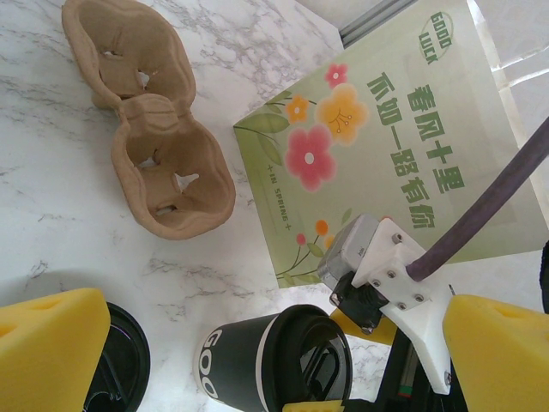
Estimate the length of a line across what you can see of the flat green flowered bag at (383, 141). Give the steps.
True span ~ 26.1 cm
Endpoints: (255, 200), (498, 90)
Apparent span = sqrt((498 - 255)**2 + (200 - 90)**2) = 267 px
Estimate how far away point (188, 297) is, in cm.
31.0
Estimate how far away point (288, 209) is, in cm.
38.1
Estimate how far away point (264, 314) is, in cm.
37.3
